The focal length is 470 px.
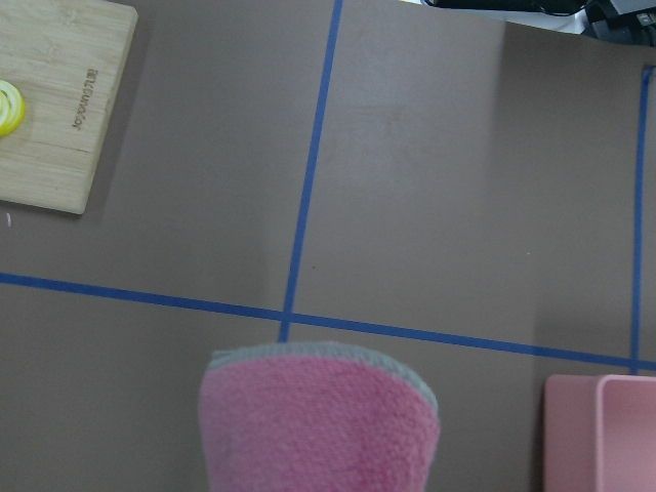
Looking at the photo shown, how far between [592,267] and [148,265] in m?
0.502

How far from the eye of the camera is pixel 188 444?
0.475m

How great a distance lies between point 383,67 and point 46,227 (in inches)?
16.31

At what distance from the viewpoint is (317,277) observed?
20.30 inches

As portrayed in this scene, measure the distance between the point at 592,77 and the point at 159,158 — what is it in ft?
1.759

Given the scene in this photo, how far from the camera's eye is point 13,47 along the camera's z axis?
1.650ft

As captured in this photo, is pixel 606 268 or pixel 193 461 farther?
pixel 606 268

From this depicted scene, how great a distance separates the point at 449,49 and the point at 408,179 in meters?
0.176

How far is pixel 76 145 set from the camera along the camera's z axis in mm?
494

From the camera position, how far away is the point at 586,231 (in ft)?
1.839

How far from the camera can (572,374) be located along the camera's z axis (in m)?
0.529

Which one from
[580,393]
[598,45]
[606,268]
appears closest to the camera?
[580,393]

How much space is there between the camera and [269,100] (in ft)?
1.778

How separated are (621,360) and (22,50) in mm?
744

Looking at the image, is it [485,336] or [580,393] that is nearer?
[580,393]

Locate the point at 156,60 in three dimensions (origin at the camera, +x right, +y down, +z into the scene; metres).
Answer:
(-0.195, -0.207, 0.534)

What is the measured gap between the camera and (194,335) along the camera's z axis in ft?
1.613

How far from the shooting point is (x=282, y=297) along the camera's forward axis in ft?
1.666

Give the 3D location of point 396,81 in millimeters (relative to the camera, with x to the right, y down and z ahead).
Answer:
(80, -194, 564)

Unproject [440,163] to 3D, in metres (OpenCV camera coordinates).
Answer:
(0.130, -0.095, 0.553)

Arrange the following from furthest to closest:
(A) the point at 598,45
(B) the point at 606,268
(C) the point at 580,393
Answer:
(A) the point at 598,45 > (B) the point at 606,268 > (C) the point at 580,393

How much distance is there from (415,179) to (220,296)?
25.5 cm

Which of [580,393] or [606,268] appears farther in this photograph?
[606,268]
